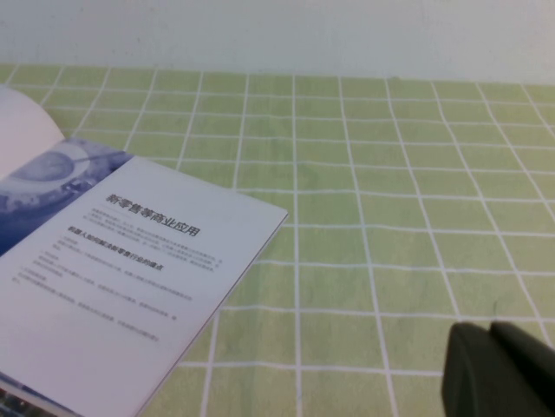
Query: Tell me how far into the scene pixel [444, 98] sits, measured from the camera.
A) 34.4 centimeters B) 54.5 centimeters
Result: B)
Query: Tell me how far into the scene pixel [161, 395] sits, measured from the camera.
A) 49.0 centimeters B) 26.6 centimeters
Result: B)
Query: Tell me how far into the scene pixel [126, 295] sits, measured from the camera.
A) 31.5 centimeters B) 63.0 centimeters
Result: A)
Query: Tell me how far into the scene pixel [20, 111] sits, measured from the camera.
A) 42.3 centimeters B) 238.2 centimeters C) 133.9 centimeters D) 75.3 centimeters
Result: A)
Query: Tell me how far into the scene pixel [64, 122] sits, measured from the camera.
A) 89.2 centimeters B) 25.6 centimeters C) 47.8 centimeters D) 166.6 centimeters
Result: C)
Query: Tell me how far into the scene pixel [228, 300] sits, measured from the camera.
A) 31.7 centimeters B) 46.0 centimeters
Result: A)
